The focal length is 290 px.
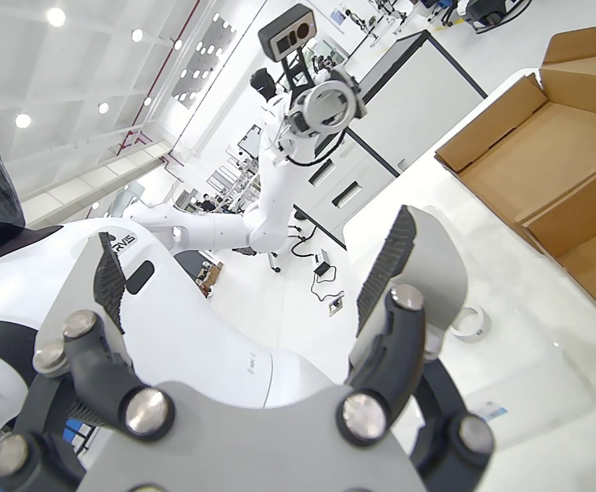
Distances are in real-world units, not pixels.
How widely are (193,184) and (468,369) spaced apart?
5.957 m

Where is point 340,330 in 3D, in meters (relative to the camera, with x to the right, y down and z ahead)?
(0.242, 0.515, 1.853)

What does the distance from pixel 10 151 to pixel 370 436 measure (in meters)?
5.395

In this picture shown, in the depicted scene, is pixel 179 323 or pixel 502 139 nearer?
pixel 179 323

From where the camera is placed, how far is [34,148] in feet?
12.049

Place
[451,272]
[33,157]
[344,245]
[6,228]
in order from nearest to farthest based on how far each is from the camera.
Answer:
[451,272] < [6,228] < [344,245] < [33,157]

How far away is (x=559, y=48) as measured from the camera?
1.634 feet

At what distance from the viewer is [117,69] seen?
405.7 centimetres

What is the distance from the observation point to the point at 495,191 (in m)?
0.525

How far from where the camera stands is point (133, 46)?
4029 millimetres

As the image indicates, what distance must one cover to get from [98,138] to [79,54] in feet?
5.530

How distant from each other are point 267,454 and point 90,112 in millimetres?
5834

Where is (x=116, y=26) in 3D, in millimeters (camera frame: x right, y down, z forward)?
(-2628, -3190, 3513)

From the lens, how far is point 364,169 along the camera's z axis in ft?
3.433

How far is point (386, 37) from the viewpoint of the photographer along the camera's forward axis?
175.03 inches

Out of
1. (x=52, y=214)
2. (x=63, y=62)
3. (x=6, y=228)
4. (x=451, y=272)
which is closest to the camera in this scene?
(x=451, y=272)

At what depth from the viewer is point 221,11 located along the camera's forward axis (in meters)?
4.797

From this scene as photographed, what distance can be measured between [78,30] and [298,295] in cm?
433.2

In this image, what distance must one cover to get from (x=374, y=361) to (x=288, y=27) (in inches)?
14.62

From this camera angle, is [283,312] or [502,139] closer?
[502,139]

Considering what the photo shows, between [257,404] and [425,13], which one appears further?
[425,13]

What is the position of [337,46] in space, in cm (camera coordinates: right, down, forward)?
(71.7, -360.9, 493.3)

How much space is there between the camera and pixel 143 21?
3868mm
